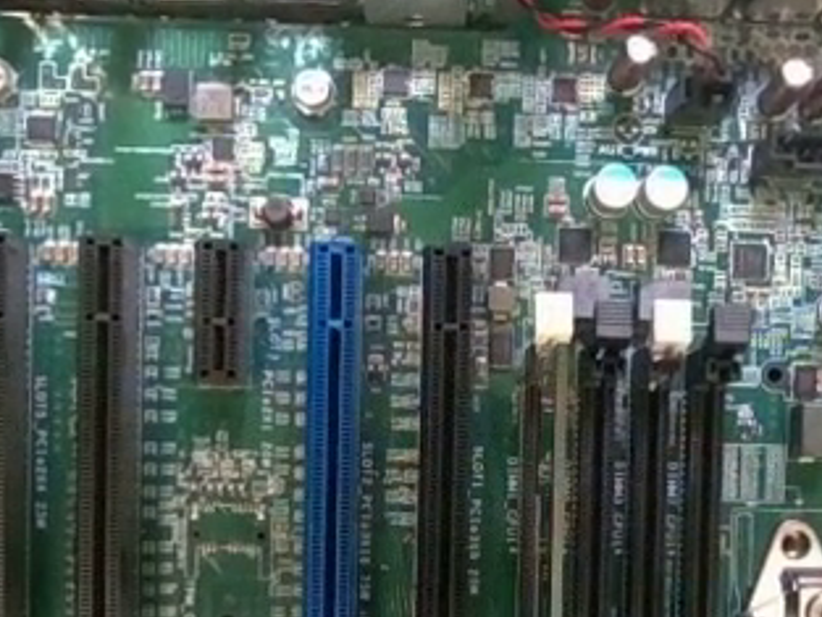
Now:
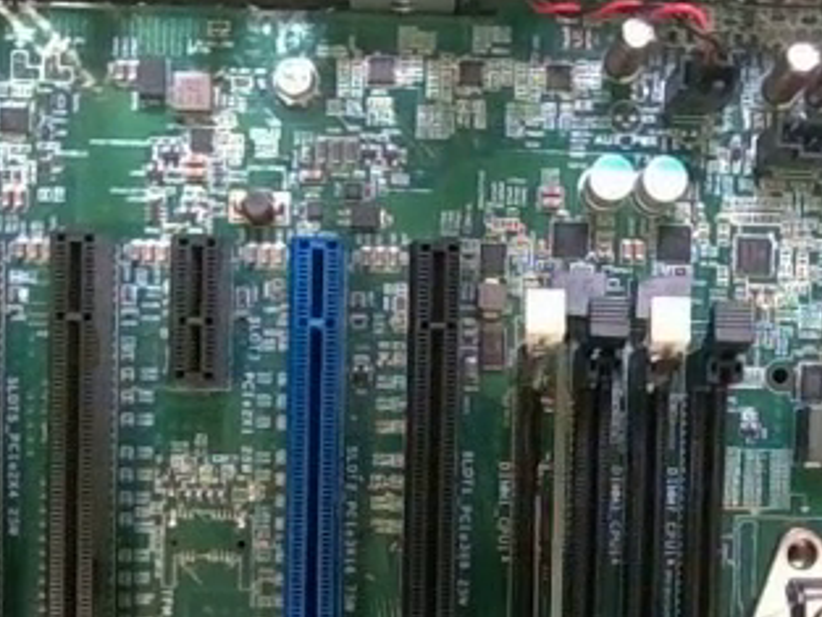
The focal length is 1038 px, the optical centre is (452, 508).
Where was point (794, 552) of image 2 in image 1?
[788, 543]
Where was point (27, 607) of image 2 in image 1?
[55, 597]
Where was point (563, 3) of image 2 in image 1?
[569, 20]
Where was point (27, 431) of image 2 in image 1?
[55, 427]
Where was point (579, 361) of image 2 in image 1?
[583, 360]
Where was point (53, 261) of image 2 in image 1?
[82, 264]
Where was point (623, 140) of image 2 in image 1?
[626, 150]
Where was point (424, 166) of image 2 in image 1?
[435, 174]
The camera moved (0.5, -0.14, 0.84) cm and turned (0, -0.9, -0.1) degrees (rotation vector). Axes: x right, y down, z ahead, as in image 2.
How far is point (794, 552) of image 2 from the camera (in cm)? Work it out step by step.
Same point in image 1: (788, 543)
Lens distortion: small
Corrected for the turn = (788, 543) rotated by (0, 0.9, 0.1) degrees = (806, 544)
Parallax in x = 806 - 794 = 12 px
Pixels from centre = 806 - 452 = 354 px
Depth = (focal length * move right - pixels from centre * move ahead) / parallax = (1038 * 0.5 - 354 * 0.84) / 12 = (519 - 297.36) / 12 = 221.64 / 12 = 18.5 cm
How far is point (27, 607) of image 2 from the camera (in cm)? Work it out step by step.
Same point in image 1: (55, 597)
Lens distortion: small
Corrected for the turn = (55, 597) rotated by (0, 0.9, 0.1) degrees = (73, 596)
Parallax in x = 73 - 27 = 46 px
Pixels from centre = 73 - 452 = -379 px
Depth = (focal length * move right - pixels from centre * move ahead) / parallax = (1038 * 0.5 - (-379) * 0.84) / 46 = (519 - (-318.36)) / 46 = 837.36 / 46 = 18.2 cm
